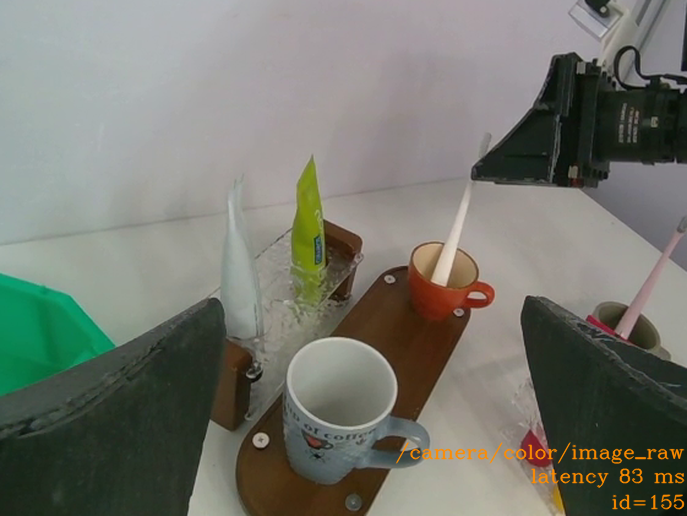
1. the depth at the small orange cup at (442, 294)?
0.465 m
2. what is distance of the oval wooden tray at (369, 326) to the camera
0.486 m
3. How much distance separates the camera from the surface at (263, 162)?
0.598 m
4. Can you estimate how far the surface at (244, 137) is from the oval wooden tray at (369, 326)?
0.243 m
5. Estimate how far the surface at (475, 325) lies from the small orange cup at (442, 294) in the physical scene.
0.102 m
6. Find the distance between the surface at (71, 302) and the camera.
0.391 m
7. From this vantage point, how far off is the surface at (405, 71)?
0.602 m
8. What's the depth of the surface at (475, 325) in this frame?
0.545 m
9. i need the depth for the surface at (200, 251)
0.562 m
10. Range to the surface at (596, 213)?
0.772 m
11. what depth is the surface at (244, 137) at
0.565 m
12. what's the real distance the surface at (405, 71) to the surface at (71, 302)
0.421 m
